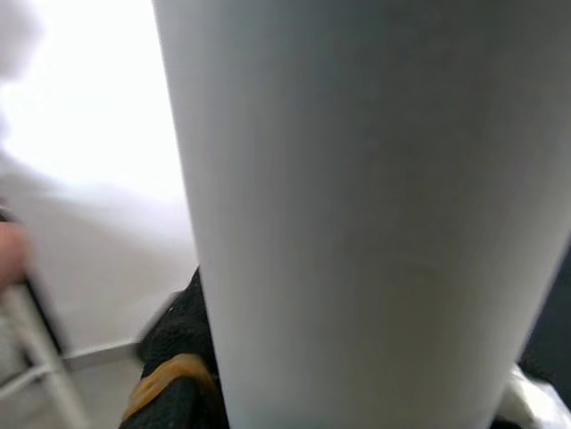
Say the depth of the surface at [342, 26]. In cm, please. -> 3.5
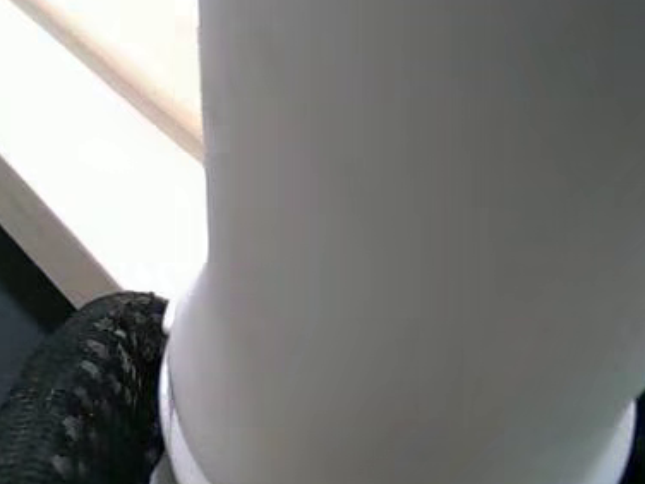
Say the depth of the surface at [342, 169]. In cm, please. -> 5.2
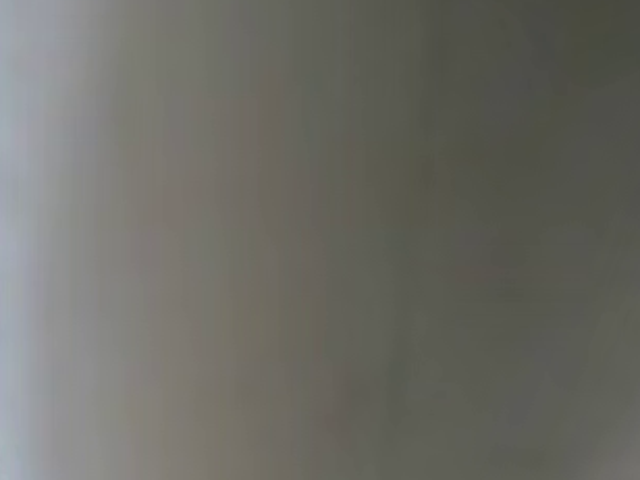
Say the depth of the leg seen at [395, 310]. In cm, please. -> 4.3
